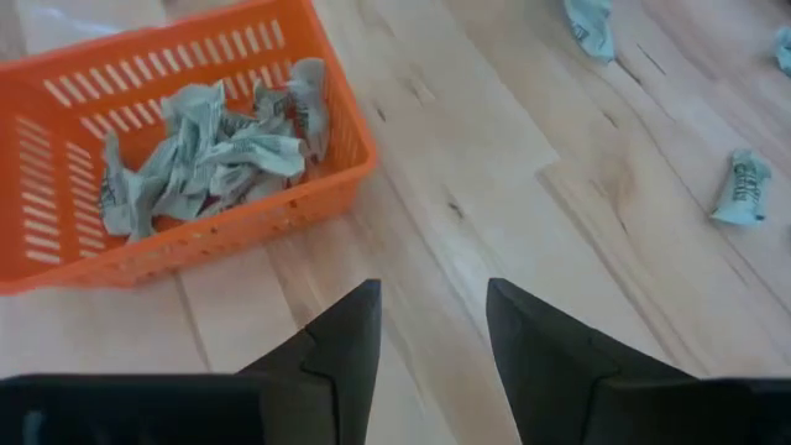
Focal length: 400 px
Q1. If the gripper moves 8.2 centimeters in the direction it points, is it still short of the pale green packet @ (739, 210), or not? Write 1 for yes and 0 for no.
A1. 1

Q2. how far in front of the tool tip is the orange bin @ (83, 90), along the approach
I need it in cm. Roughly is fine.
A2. The along-axis distance from the fingertips to the orange bin @ (83, 90) works out to 11 centimeters.

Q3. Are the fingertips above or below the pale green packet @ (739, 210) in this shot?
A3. The fingertips appear below the pale green packet @ (739, 210) in the shot.

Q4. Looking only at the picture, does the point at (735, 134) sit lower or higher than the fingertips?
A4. In the picture, the point at (735, 134) appears higher than the fingertips.

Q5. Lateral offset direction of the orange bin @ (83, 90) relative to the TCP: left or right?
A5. To bring the tool in line with the orange bin @ (83, 90), nudge it left.

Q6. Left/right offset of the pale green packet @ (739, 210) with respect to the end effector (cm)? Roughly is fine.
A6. Taken left-right from the claw, the pale green packet @ (739, 210) is located 18 centimeters right.

